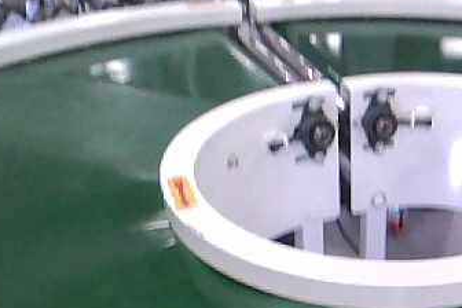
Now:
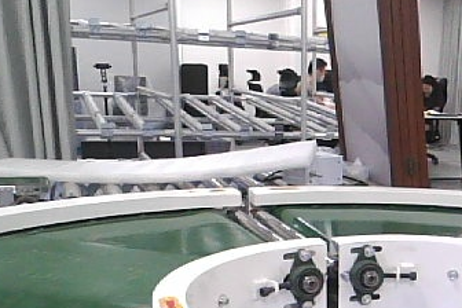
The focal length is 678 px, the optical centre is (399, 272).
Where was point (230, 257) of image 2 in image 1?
[236, 113]
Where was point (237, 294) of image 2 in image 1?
[246, 152]
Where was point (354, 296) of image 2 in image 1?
[366, 143]
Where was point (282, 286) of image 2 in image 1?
[292, 138]
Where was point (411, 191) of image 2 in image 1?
[428, 0]
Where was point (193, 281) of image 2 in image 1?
[199, 149]
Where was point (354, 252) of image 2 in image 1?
[366, 96]
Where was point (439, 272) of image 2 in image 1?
[456, 118]
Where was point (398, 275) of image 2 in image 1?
[412, 121]
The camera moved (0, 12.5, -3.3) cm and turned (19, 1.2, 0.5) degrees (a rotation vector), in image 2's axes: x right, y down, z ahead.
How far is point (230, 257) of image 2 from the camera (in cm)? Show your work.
In image 1: (236, 113)
Lens distortion: small
Corrected for the turn = (236, 113) rotated by (-19, -1.2, -0.5) degrees = (224, 342)
Shift in y = 342 - 257 = 85 px
Pixels from centre = 342 - 272 = 70 px
Depth = (focal length * move down - pixels from centre * move ahead) / shift = (678 * 12.5 - 70 * (-3.3)) / 85 = (8475 - (-231)) / 85 = 8706 / 85 = 102.4 cm
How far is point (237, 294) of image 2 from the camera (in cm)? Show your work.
In image 1: (246, 152)
Lens distortion: small
Corrected for the turn = (246, 152) rotated by (-19, -1.2, -0.5) degrees = (231, 380)
Shift in y = 380 - 294 = 86 px
Pixels from centre = 380 - 272 = 108 px
Depth = (focal length * move down - pixels from centre * move ahead) / shift = (678 * 12.5 - 108 * (-3.3)) / 86 = (8475 - (-356.4)) / 86 = 8831.4 / 86 = 102.7 cm
